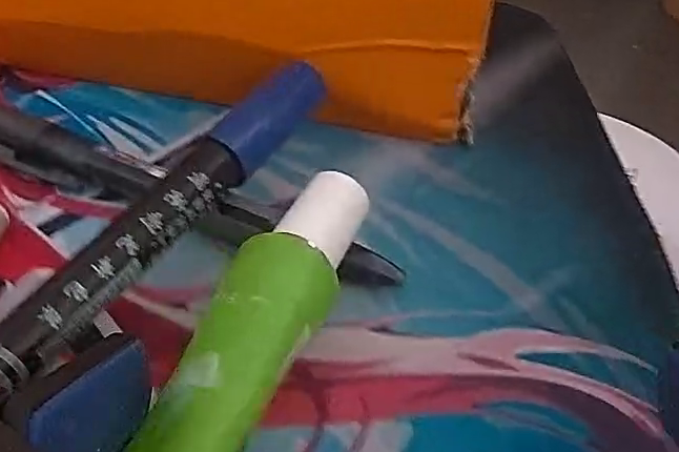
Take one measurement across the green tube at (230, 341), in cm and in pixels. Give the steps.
Physical size ≈ 2.0 cm
Endpoints: (197, 323), (286, 372)
Apparent size = sqrt((286 - 197)^2 + (372 - 323)^2) = 102 px
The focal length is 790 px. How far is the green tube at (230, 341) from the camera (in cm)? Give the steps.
Distance from the camera = focal length * physical size / apparent size = 790 * 2.0 / 102 = 15.5 cm
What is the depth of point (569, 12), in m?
0.347
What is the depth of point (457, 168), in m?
0.238
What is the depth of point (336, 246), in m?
0.177
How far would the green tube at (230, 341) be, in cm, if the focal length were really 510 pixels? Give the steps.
Distance from the camera = focal length * physical size / apparent size = 510 * 2.0 / 102 = 10.0 cm
